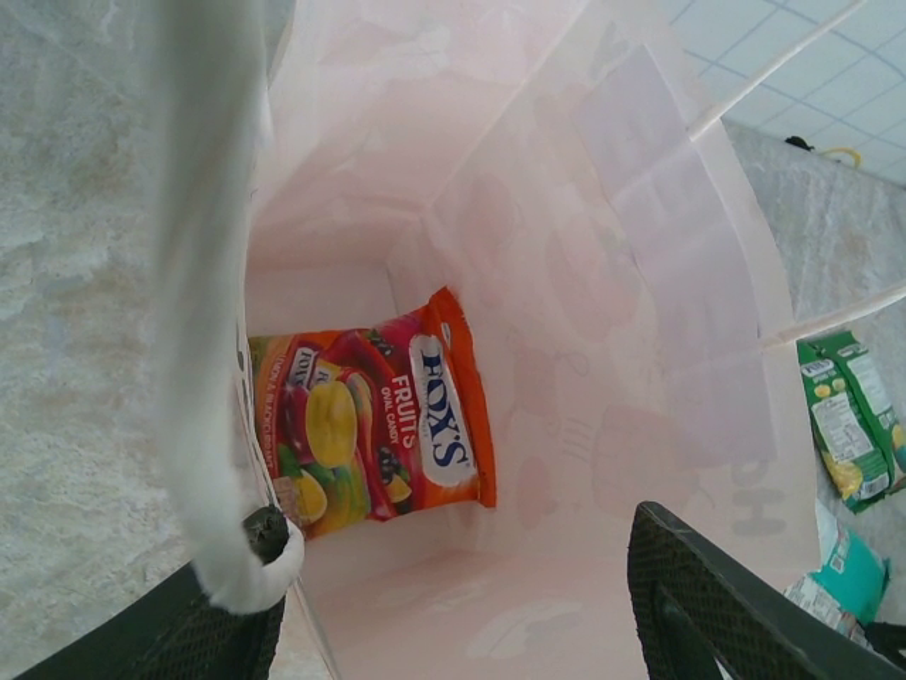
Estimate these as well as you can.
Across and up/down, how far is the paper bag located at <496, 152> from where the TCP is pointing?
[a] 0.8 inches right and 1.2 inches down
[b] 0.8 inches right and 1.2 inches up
[b] 0.8 inches right and 1.2 inches up

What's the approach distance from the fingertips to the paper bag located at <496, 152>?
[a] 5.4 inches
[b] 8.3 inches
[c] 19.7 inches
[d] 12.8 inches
[b] 8.3 inches

